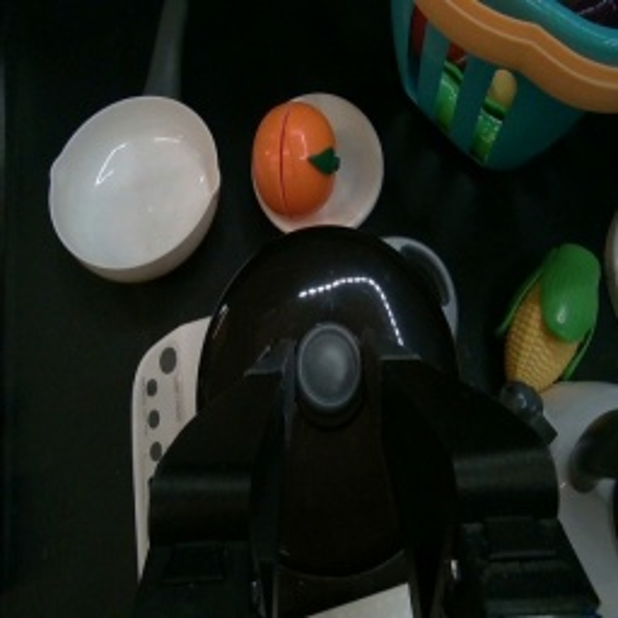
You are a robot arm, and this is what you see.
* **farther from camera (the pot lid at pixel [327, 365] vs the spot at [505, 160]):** the spot at [505, 160]
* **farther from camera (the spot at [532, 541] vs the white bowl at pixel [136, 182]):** the white bowl at pixel [136, 182]
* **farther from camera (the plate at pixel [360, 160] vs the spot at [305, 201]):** the plate at pixel [360, 160]
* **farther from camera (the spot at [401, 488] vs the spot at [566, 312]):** the spot at [566, 312]
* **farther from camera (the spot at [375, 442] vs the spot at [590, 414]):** the spot at [590, 414]
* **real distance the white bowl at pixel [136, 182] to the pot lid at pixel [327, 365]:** 23.1 cm
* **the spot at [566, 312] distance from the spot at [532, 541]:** 19.3 cm
